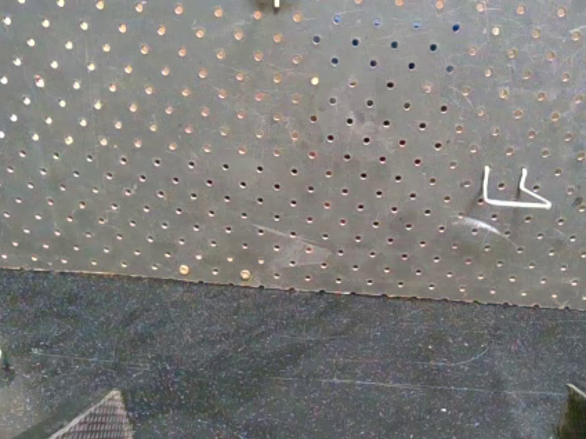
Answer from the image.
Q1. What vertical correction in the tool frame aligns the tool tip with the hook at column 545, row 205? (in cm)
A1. 4.2 cm down.

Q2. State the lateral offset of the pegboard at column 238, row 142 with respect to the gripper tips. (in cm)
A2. 8.5 cm to the left.

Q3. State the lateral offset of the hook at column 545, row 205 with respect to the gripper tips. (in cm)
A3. 14.0 cm to the right.

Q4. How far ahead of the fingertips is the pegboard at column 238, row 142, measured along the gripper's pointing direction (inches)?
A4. ~10.0 in.

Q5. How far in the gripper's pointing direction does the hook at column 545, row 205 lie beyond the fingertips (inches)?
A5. ~9.6 in.

